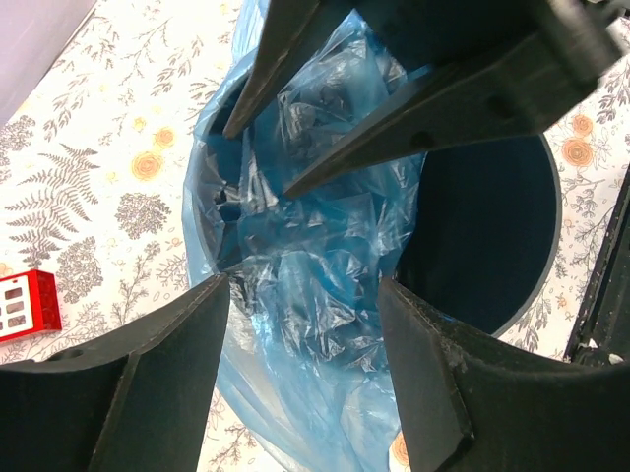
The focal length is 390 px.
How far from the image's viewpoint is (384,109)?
139 millimetres

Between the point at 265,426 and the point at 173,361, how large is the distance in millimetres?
120

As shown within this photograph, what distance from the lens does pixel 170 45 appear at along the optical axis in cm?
49.8

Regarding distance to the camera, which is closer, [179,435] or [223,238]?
[179,435]

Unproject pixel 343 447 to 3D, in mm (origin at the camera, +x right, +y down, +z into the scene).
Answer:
(16, 96, 176)

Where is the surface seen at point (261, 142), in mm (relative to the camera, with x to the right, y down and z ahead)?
(-23, -48, 191)

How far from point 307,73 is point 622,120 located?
0.50 meters

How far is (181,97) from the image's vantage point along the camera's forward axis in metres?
0.48

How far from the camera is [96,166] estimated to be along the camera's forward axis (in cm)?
45.5

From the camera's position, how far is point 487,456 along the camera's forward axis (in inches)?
2.60

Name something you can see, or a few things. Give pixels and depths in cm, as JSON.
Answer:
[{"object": "red tile", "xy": [25, 305], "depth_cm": 38.1}]

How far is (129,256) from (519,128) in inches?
16.50

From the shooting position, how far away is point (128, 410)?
6.7cm

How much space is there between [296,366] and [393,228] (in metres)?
0.08

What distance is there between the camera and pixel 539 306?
1.420 ft

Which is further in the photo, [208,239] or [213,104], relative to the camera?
[213,104]

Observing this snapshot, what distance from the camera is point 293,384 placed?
0.559 ft

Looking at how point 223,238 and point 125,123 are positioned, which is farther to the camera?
point 125,123
